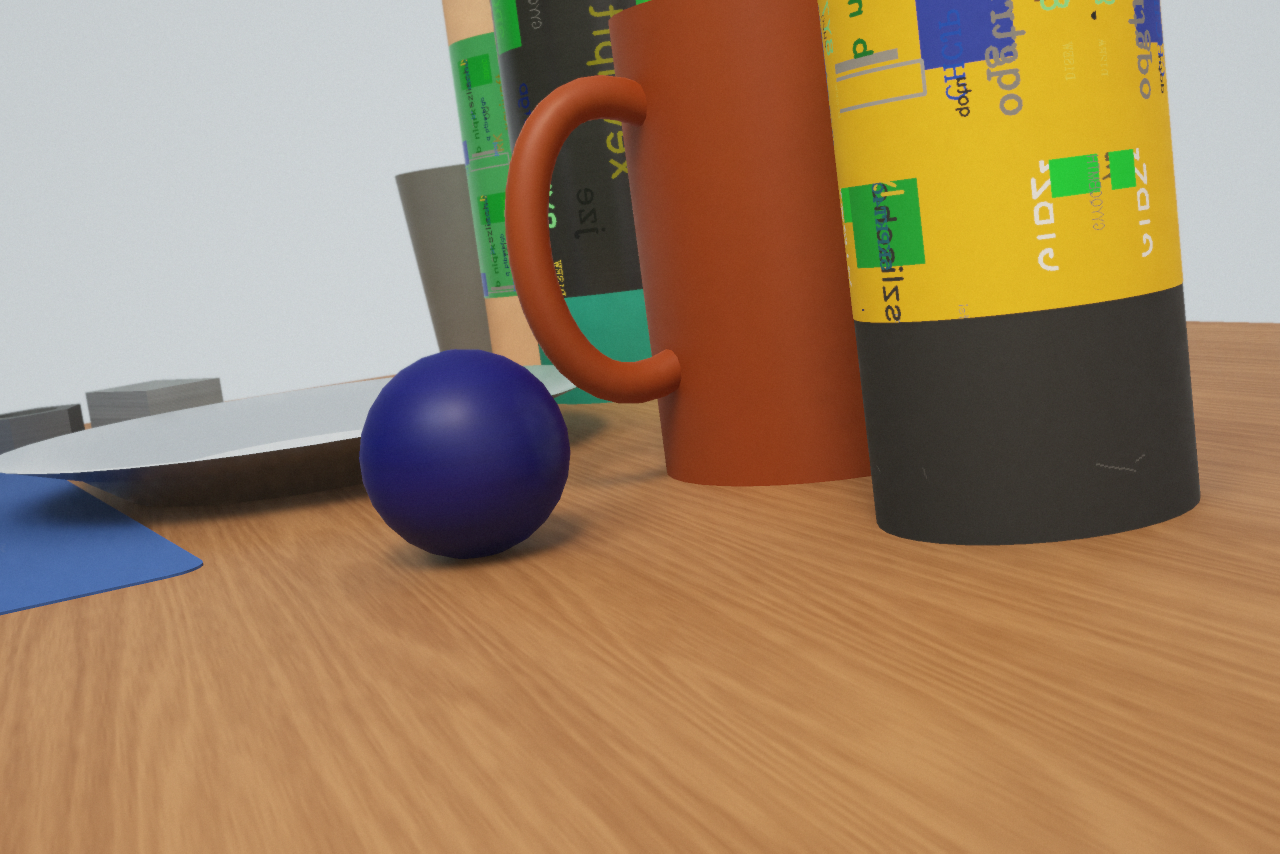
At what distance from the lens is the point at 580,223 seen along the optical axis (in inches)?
21.52

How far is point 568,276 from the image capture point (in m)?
0.553

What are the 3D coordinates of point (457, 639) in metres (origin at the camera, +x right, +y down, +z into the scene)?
(-0.030, 0.035, 0.246)

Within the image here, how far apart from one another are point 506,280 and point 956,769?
50.0 centimetres

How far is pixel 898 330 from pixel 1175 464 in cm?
5.4

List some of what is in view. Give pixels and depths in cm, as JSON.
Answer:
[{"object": "ball", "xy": [464, 453], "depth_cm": 28.7}, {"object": "plate", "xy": [225, 438], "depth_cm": 52.6}]

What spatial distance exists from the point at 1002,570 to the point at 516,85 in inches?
14.18

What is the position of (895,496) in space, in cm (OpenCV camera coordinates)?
(4.7, 1.3, 27.6)

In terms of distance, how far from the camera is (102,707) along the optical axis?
0.234 m

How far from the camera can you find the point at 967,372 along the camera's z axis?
0.258 meters

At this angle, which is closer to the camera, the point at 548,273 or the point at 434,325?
the point at 548,273

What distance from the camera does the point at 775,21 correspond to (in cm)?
32.8

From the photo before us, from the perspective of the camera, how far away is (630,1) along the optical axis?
532 mm

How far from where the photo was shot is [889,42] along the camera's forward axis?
0.840 ft

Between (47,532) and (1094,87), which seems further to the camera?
(47,532)

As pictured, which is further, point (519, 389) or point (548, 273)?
point (548, 273)

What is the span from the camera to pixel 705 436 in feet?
1.164

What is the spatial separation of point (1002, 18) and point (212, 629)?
0.176 metres
